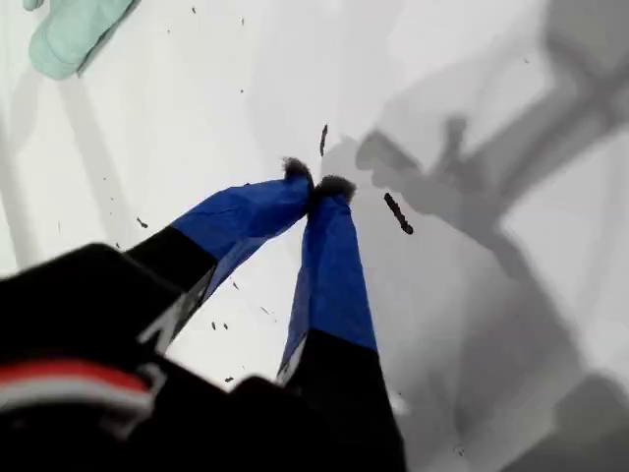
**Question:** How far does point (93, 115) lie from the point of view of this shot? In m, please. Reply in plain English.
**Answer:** The depth of point (93, 115) is 0.253m.

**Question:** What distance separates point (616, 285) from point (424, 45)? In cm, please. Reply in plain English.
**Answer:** The real-world distance between point (616, 285) and point (424, 45) is approximately 8.0cm.

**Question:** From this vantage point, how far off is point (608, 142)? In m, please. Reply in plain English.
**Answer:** From the viewpoint of this photo, point (608, 142) is 0.114m away.

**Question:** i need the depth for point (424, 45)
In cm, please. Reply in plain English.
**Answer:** Point (424, 45) has a depth from the camera of 13.5cm.

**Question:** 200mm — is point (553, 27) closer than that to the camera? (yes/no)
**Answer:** yes

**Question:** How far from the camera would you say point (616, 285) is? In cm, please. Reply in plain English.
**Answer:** Looking through the camera, point (616, 285) is about 12.0cm away.

